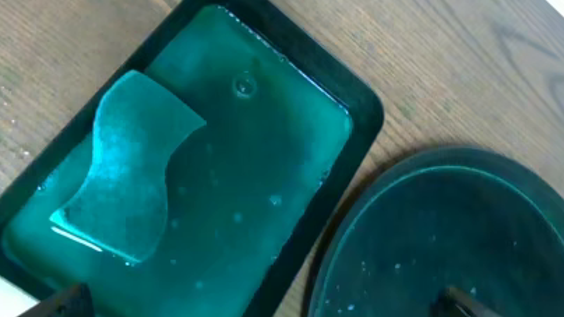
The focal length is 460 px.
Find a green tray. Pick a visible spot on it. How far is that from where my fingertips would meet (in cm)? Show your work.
Where the fingertips would meet: at (257, 309), depth ≈ 9.5 cm
Green tray: at (295, 111), depth ≈ 39.1 cm
Ahead = object depth − fingertip depth = 39.1 − 9.5 = 29.6 cm
Right of the fingertips ≈ 2.9 cm
Down from the fingertips ≈ -6.6 cm
Distance = √(ahead² + right² + down²) = √(29.6² + 2.9² + (-6.6)²) = 30.5 cm
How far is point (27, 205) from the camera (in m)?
0.300
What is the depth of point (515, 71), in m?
0.504
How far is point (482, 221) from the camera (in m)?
0.436
